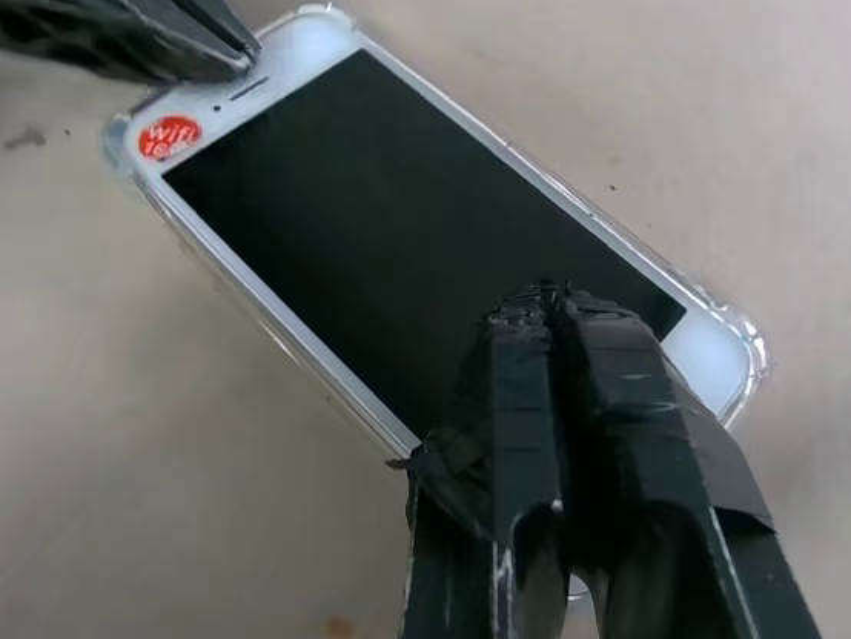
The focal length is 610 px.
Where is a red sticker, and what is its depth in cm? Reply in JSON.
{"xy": [169, 135], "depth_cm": 12.3}
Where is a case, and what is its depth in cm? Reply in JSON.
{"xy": [346, 392], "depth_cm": 10.1}
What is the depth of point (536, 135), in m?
0.140
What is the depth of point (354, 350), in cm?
10.3
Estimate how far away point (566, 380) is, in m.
0.070
